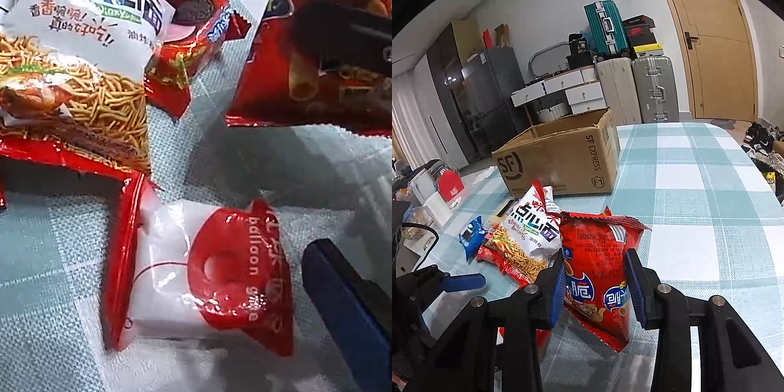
Which is nearest the camera out of pixel column 274, row 154 and pixel column 124, row 144?
A: pixel column 274, row 154
B: pixel column 124, row 144
Answer: B
Which is nearest the camera out of pixel column 179, row 124 and pixel column 69, row 377?
A: pixel column 69, row 377
B: pixel column 179, row 124
Answer: A
Which is nearest the camera out of pixel column 246, row 143 and the red-and-white balloon gum pack at column 207, row 279?
A: the red-and-white balloon gum pack at column 207, row 279
B: pixel column 246, row 143
Answer: A
How far into the scene is pixel column 146, row 381, counting from the camera?
A: 0.13 m
B: 0.30 m
Answer: A
what depth is pixel column 186, row 354 at
A: 0.65 m
B: 0.14 m
C: 0.30 m
D: 0.07 m
Answer: B
Next, the distance between pixel column 179, row 124 and the red-and-white balloon gum pack at column 207, row 279.
A: 0.20 m
B: 0.43 m
C: 0.09 m
D: 0.04 m
Answer: C
